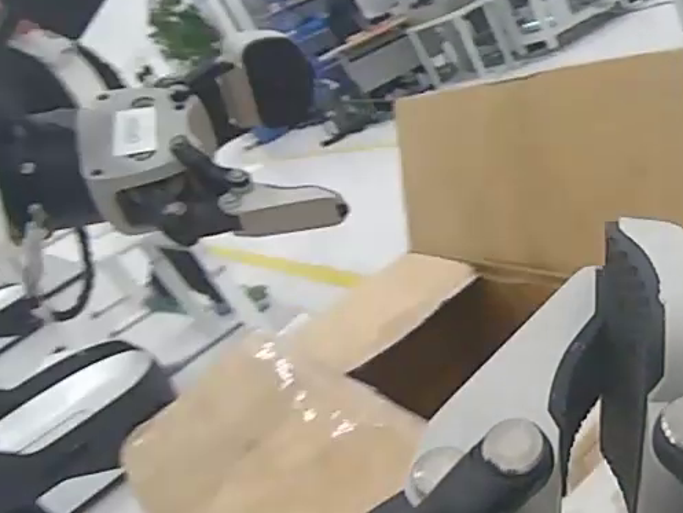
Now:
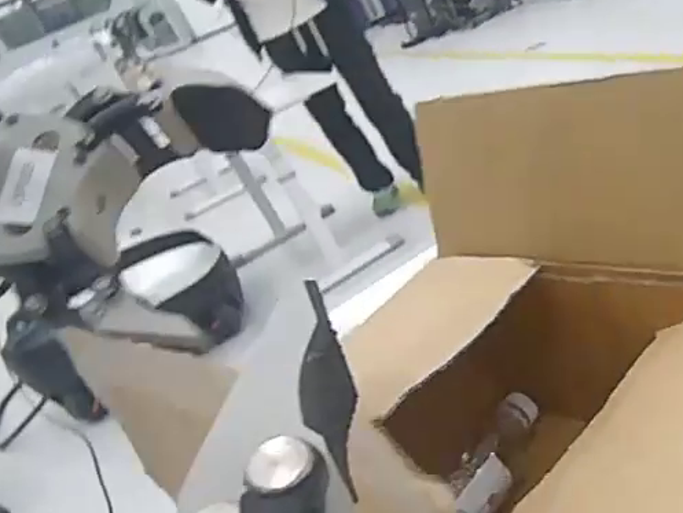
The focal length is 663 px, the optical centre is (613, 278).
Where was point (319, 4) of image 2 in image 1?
hidden
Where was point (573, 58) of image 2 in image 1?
hidden
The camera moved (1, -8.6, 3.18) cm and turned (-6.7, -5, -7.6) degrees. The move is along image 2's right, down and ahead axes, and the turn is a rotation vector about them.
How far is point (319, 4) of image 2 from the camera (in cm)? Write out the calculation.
Match in image 1: hidden, so can't triangulate
Depth ≈ 224.2 cm
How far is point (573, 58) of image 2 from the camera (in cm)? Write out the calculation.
Match in image 1: hidden, so can't triangulate
Depth ≈ 367.5 cm
